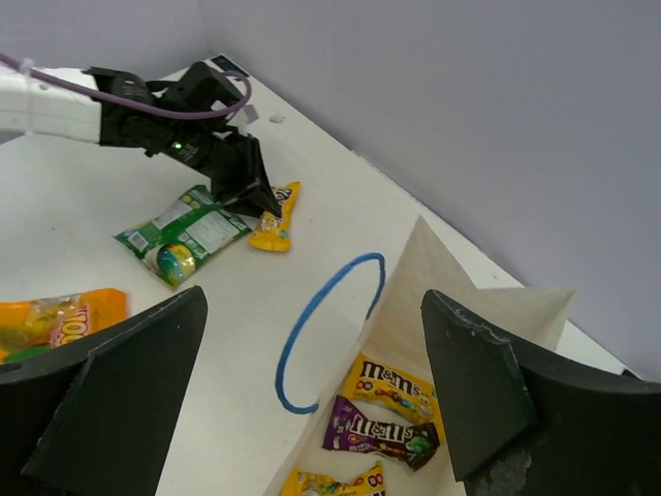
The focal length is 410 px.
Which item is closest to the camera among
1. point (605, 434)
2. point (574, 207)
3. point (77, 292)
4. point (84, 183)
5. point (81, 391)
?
point (605, 434)

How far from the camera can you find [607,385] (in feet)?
0.210

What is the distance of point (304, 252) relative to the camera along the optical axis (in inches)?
25.05

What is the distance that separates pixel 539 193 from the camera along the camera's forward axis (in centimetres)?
52.9

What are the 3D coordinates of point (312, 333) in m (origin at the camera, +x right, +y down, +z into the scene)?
(-0.026, 0.110, 0.561)

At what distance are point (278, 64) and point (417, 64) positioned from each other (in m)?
0.353

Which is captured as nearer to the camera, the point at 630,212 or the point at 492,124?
the point at 630,212

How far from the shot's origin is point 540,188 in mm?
525

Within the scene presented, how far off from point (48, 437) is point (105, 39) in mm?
940

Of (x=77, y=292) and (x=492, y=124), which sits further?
(x=77, y=292)

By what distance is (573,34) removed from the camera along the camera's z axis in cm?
40.3

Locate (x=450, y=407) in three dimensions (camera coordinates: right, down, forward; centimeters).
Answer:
(3.5, 4.5, 11.7)

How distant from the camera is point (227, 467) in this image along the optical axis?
46.3cm

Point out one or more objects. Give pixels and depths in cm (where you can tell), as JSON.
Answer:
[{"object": "dark purple wrapper", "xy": [376, 434], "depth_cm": 46.5}, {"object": "blue cord handle", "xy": [298, 327]}]

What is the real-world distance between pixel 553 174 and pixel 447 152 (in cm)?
15.8

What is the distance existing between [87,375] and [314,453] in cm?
44.4

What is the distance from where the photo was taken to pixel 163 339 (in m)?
0.112

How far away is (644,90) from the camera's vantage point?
384mm
